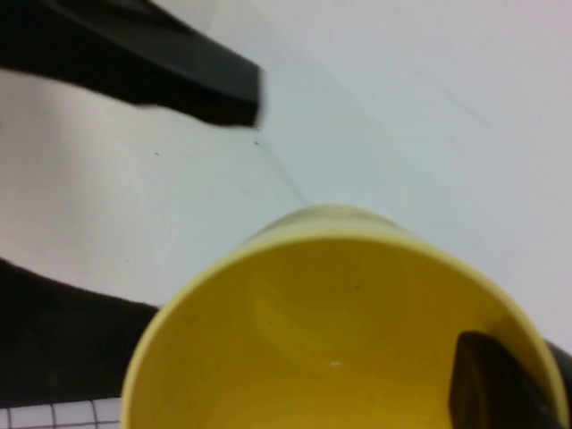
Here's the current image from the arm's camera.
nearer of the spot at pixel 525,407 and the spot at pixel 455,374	The spot at pixel 525,407.
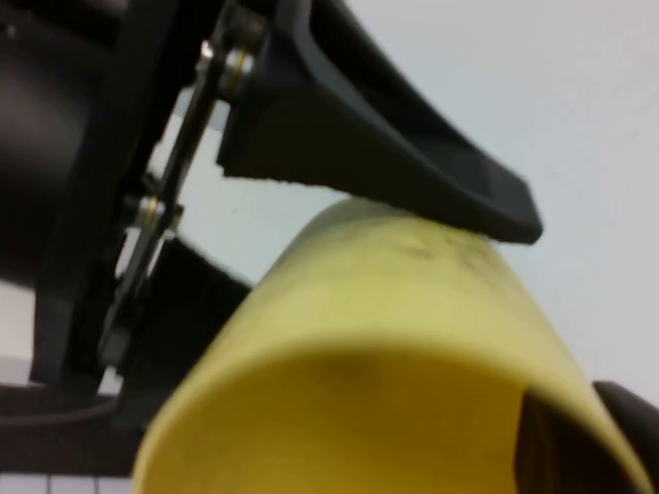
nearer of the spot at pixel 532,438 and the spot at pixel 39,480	The spot at pixel 532,438.
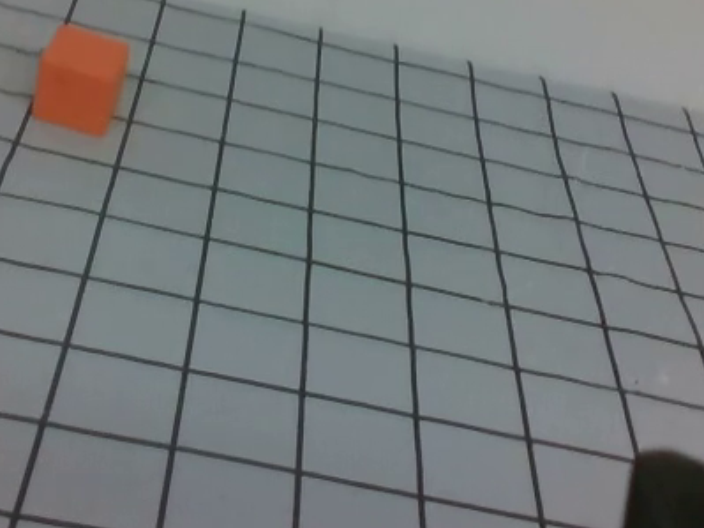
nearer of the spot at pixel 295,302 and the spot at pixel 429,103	The spot at pixel 295,302.
